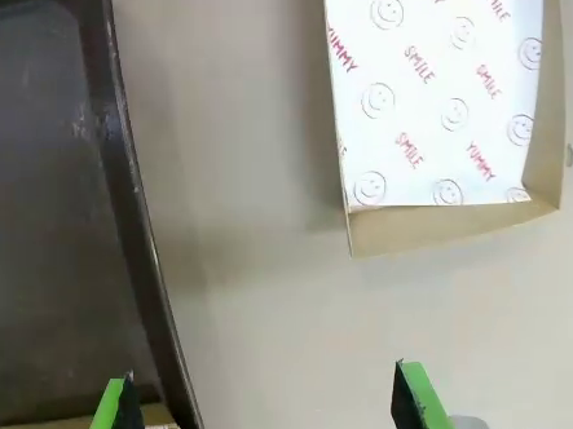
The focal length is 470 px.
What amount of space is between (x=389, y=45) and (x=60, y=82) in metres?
0.154

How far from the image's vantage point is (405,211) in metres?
0.239

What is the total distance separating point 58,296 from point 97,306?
2.0 cm

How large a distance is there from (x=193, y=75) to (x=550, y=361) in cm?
33.5

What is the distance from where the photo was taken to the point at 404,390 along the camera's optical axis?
122 mm

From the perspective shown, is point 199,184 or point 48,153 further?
point 199,184

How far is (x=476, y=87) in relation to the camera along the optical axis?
232 millimetres

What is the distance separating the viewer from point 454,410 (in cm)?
30.9

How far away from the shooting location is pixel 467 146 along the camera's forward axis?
241mm

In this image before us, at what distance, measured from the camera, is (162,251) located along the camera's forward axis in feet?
0.723

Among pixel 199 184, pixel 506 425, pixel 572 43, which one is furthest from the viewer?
pixel 506 425

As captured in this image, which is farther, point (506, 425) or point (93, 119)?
point (506, 425)

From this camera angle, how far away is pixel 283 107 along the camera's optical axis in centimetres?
21.5

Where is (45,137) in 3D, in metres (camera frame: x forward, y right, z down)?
(0.187, -0.106, -0.035)

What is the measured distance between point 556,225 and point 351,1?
0.202 meters

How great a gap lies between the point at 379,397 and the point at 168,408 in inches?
5.28

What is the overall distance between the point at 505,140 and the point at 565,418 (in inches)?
11.83

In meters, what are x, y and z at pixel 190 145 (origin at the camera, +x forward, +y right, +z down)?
(0.210, -0.044, -0.032)

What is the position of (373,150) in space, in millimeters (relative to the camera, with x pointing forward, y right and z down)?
(229, 43, -32)

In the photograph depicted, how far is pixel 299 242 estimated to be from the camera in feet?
0.777

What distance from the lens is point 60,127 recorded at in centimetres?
18.7

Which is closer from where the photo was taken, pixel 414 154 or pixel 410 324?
pixel 414 154

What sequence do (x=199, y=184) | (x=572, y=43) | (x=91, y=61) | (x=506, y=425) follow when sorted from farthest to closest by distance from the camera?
1. (x=506, y=425)
2. (x=572, y=43)
3. (x=199, y=184)
4. (x=91, y=61)
